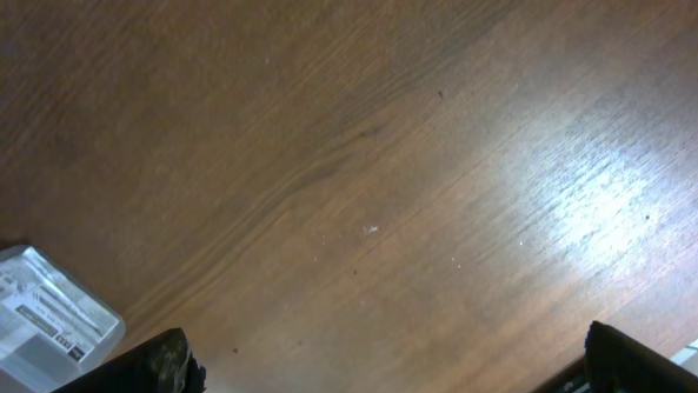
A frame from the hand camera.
Operator: Checking: how far is the container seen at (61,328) from my camera right now, in meters? Round it.
Robot: Approximately 0.28 meters
Operator: How far left/right must the TCP travel to sit in line with the container, in meters? Round it.
Robot: Left: 0.23 meters
